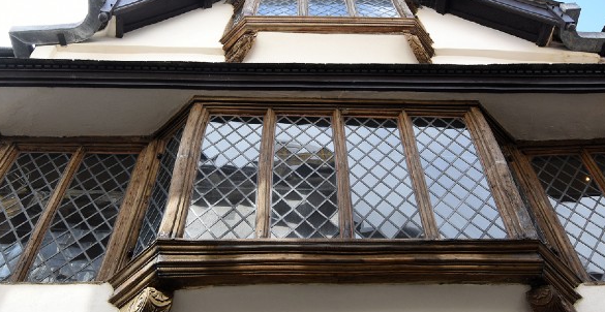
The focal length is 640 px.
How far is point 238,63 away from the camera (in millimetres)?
5278

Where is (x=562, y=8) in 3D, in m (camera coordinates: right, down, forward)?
(2.60, -1.47, 6.50)

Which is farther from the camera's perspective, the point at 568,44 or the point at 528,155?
the point at 568,44

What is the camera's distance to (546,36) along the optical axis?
6699 mm

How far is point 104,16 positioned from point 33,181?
7.11 ft

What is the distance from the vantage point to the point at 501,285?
3.57m

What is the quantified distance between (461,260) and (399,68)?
2159 millimetres

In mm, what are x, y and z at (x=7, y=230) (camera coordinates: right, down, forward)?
(-2046, 521, 4373)

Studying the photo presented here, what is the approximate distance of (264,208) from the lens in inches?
156

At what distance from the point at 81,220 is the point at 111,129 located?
3.50 ft

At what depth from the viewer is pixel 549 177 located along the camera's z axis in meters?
5.16

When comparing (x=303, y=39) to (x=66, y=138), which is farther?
(x=303, y=39)

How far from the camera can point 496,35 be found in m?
7.15

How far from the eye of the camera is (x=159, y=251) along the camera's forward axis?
3457 mm

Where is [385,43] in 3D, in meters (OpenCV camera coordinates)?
(0.83, -1.12, 6.49)

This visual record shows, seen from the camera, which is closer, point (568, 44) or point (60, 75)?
point (60, 75)

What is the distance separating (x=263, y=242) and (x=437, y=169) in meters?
1.55

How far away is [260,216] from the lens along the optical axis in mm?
3906

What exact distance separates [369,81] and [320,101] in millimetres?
434

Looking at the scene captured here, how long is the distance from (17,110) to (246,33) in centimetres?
229

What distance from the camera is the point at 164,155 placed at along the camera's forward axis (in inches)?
197

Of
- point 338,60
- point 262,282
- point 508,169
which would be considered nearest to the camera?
point 262,282

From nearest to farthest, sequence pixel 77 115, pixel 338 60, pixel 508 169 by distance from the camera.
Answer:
pixel 508 169 < pixel 77 115 < pixel 338 60
